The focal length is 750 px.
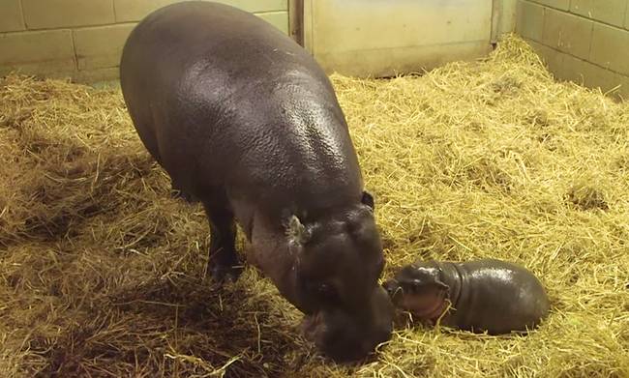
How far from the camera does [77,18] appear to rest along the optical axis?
17.3 ft

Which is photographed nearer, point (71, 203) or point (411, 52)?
point (71, 203)

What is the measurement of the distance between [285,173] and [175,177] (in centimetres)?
76

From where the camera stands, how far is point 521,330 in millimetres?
2840

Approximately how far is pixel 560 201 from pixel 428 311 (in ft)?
4.67

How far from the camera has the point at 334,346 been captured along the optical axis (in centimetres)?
233

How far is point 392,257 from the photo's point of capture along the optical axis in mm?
3285

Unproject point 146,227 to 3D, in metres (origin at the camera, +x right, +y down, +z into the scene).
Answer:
(-0.80, 0.19, 3.58)

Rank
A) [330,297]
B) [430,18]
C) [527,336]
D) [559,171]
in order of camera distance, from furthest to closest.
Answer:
[430,18]
[559,171]
[527,336]
[330,297]

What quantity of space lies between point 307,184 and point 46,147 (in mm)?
2600

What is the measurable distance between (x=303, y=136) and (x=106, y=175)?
6.46ft

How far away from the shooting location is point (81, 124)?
476 cm

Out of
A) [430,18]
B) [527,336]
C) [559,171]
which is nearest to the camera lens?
[527,336]

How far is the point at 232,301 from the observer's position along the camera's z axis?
2.98 metres

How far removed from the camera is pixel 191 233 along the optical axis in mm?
3494

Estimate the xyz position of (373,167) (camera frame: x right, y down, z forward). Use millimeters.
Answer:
(332, -121, 4246)

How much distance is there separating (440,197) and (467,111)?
142 centimetres

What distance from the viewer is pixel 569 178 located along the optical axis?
4.14 metres

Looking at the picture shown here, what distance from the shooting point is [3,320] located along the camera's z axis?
286 centimetres

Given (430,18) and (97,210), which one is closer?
(97,210)

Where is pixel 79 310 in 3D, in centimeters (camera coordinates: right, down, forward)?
(-90, 47, 288)

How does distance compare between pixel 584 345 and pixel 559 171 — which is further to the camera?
pixel 559 171

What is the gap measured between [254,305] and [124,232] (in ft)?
3.06
